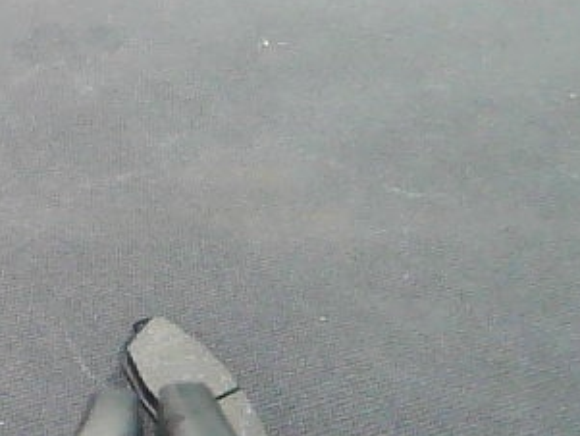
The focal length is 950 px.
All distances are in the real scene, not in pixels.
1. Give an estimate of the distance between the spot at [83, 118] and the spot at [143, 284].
about 5.1 in
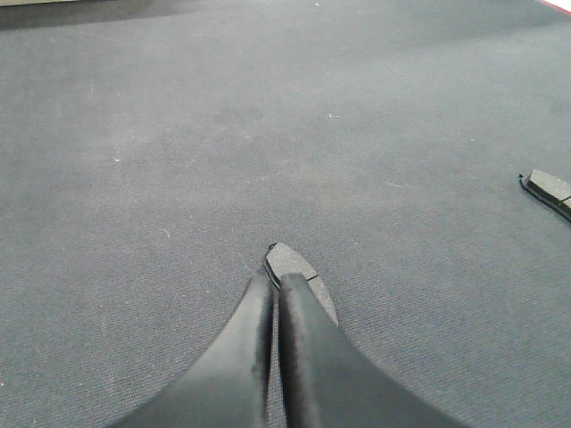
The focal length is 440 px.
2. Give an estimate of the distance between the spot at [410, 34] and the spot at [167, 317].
about 26.6 in
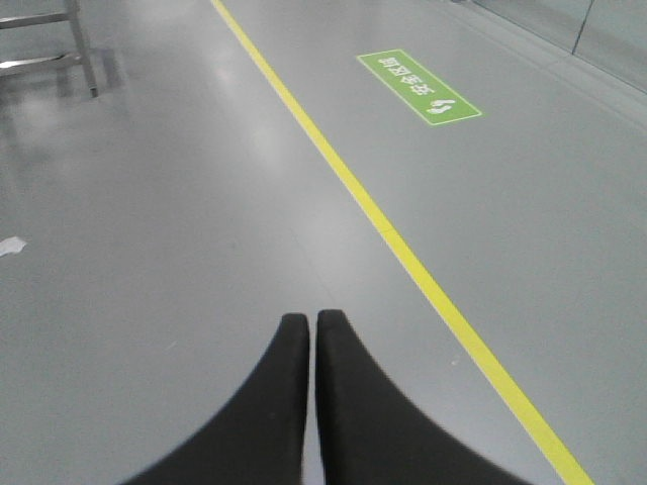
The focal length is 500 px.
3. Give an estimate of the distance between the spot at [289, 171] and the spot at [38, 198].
about 33.9 in
